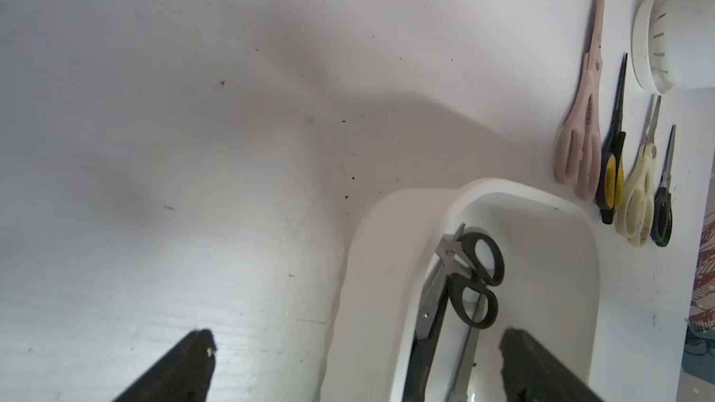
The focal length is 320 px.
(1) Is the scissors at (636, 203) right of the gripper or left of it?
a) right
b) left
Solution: a
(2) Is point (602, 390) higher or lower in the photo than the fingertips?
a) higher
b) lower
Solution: b
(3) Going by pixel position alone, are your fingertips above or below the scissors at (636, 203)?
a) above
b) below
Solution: b
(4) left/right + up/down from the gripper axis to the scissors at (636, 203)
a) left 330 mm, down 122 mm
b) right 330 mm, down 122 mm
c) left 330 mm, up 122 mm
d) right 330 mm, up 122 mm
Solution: b
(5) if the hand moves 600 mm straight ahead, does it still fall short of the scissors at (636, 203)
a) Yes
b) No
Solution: b
